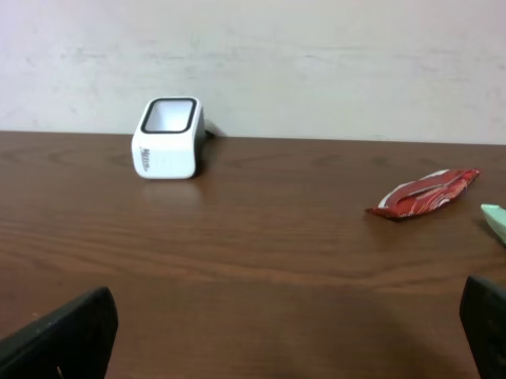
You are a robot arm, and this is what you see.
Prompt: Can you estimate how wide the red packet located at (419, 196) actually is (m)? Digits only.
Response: 0.040

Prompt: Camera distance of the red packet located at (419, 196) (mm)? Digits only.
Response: 404

